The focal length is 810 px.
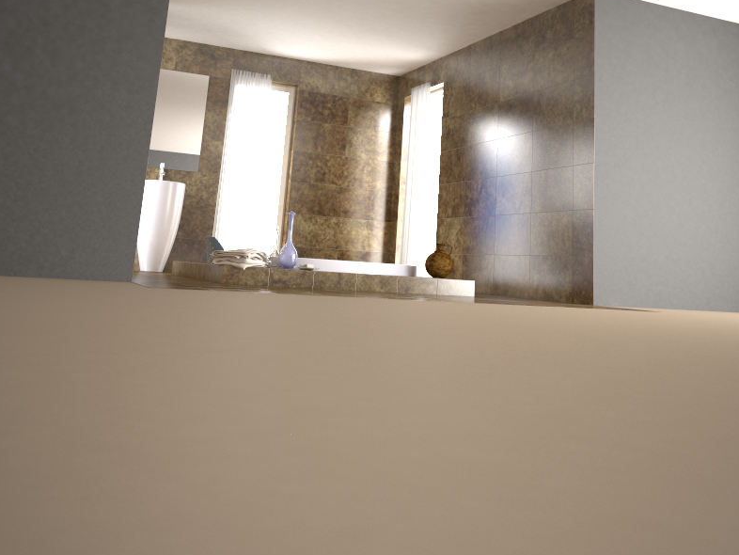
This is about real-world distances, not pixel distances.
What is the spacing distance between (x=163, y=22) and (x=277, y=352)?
392cm

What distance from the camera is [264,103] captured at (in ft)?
29.9

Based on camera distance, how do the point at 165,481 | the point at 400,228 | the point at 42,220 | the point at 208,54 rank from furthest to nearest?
the point at 400,228
the point at 208,54
the point at 42,220
the point at 165,481

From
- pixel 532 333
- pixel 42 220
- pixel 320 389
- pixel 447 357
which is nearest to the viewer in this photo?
pixel 320 389

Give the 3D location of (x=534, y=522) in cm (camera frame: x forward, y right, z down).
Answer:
(61, 11, 16)

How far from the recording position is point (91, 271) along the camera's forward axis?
4884 mm

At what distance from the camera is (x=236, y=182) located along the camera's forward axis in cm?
900

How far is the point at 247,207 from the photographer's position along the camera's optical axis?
9.10 m

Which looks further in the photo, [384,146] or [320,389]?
[384,146]

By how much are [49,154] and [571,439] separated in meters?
4.44

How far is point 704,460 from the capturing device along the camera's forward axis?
85 cm

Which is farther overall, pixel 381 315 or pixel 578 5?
pixel 578 5

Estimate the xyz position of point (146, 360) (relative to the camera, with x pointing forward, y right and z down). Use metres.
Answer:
(1.36, -0.35, 0.12)

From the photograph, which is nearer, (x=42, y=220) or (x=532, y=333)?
(x=532, y=333)

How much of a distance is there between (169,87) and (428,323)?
6.73 meters

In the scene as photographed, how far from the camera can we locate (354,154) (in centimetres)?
957

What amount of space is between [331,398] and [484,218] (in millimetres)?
6800

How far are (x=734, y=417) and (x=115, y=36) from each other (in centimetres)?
453

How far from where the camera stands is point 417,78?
9.27m

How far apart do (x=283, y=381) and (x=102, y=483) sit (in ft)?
1.92

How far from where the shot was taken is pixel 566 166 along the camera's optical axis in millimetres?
6585

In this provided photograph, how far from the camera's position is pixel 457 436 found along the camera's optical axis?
0.90 metres

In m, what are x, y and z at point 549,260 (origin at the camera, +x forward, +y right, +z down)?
(6.79, 1.48, -0.14)
